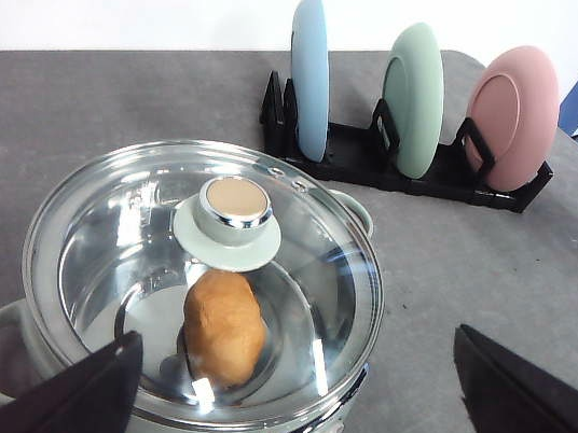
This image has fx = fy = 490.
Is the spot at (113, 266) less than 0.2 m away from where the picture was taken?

no

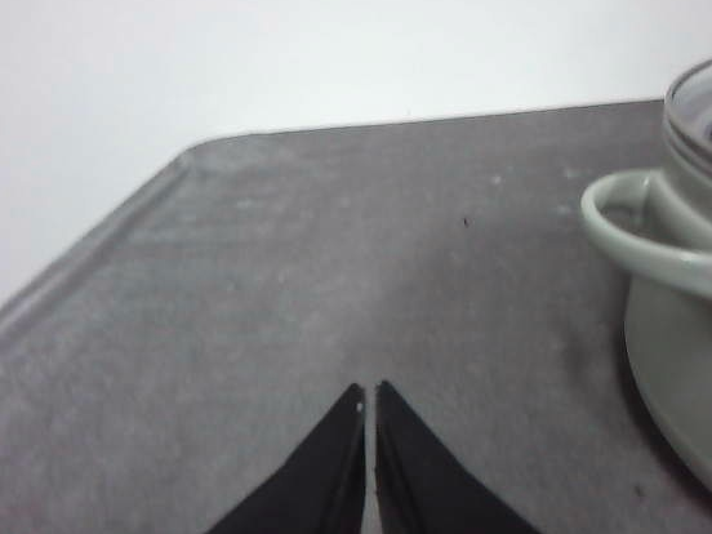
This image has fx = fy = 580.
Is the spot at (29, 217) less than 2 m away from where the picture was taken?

yes

